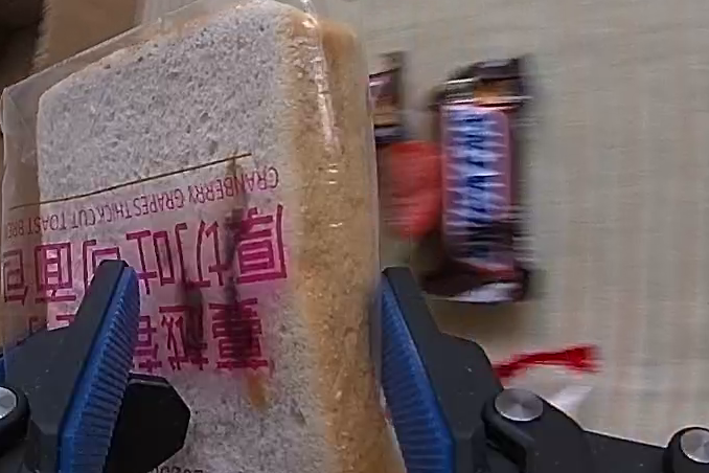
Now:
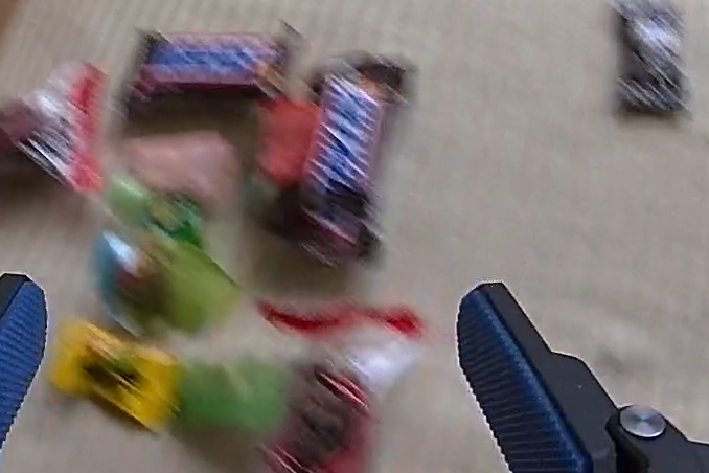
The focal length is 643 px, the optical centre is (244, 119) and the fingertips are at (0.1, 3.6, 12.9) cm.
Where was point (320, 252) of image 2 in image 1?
[478, 295]
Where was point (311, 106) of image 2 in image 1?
[434, 138]
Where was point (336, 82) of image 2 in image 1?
[450, 104]
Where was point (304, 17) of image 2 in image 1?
[406, 31]
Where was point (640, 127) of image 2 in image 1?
out of view
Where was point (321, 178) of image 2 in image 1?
[459, 218]
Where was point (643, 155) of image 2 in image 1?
out of view
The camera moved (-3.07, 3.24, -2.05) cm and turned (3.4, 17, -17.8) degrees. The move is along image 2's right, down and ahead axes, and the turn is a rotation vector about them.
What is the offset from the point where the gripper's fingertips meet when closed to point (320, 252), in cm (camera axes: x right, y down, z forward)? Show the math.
In image 1: (478, 295)
Lens distortion: too large to triangulate
Depth by eye ≈ 21.1 cm
Right of the camera = (x − centre x) × depth ÷ focal length = (320 − 244) × 21.1 ÷ 643 = 2.5 cm
Down from the camera = (y − centre y) × depth ÷ focal length = (252 − 119) × 21.1 ÷ 643 = 4.4 cm
Offset = (right, down, depth) − fingertips = (2.5, 4.4, 21.1) − (0.1, 3.6, 12.9) = (2.4, 0.8, 8.2) cm
Between the fingers? no
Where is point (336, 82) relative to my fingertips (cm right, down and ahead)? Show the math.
In image 1: (450, 104)
Lens distortion: small
Without the rotation = (450, 104) rotated by (-3.4, -17, 17.8) degrees = (245, 174)
Shift in y = 174 − 82 = 92 px
Pixels from centre = 174 − 119 = 55 px
Depth = (focal length × move down − pixels from centre × move ahead) ÷ shift = (643 × 3.24 − 55 × (-2.05)) ÷ 92 = (2083.32 − (-112.75)) ÷ 92 = 2196.07 ÷ 92 = 23.9 cm
Right of the camera = (x − centre x) × depth ÷ focal length = (336 − 244) × 23.9 ÷ 643 = 3.4 cm
Down from the camera = (y − centre y) × depth ÷ focal length = (82 − 119) × 23.9 ÷ 643 = -1.4 cm
Offset = (right, down, depth) − fingertips = (3.4, -1.4, 23.9) − (0.1, 3.6, 12.9) = (3.3, -5.0, 11.0) cm
Between the fingers? no
